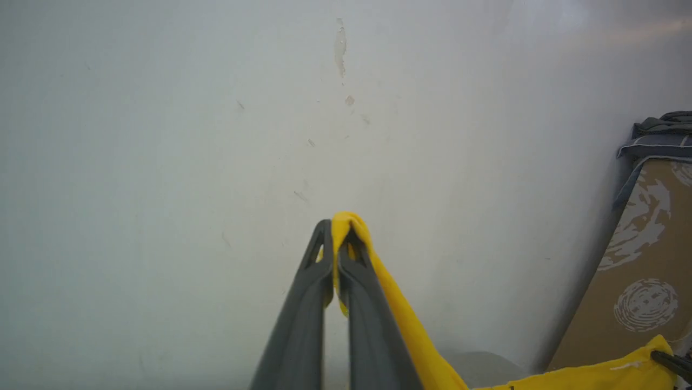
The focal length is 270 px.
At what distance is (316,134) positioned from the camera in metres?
0.44

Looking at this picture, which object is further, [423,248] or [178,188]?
[423,248]

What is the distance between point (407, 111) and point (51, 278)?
628mm

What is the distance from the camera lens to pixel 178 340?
1.502 feet

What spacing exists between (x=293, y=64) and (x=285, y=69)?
0.01 metres

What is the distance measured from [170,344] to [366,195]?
43.8 cm

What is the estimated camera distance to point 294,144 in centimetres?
43.7

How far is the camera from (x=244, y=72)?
0.39 m

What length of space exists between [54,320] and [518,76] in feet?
3.05

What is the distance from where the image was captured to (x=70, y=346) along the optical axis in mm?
405

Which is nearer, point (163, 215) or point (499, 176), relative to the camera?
point (163, 215)

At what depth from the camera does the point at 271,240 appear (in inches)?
18.16

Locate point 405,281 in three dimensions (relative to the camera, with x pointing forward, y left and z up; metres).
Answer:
(0.565, -0.130, -0.202)

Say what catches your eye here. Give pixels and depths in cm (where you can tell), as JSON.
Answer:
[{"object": "cardboard box", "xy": [637, 281]}, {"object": "pale wall", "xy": [162, 136], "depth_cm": 38.3}]

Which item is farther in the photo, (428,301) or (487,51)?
(428,301)

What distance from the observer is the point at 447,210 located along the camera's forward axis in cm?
55.4

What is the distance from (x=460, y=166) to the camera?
53.9 cm

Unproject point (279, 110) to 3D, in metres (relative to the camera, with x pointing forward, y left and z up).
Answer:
(0.418, 0.102, 0.121)
